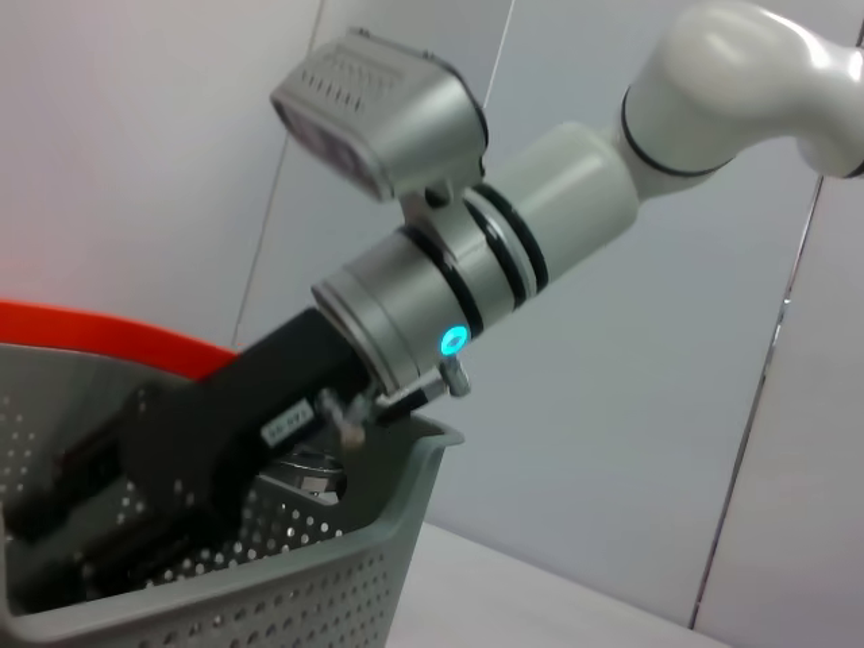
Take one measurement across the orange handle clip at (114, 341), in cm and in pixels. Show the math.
True span ≈ 2.3 cm
Edge pixels: (112, 355), (119, 318)
Apparent span = √((119 - 112)² + (355 - 318)²) = 38 px
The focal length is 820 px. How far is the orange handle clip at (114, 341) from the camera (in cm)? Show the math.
Depth = focal length × true span / apparent span = 820 × 2.3 / 38 = 49.6 cm
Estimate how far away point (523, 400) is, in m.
0.986
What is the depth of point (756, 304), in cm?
89.9
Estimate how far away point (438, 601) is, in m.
0.743
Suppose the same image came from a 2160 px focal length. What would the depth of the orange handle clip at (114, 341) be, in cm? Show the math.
Depth = focal length × true span / apparent span = 2160 × 2.3 / 38 = 130.7 cm
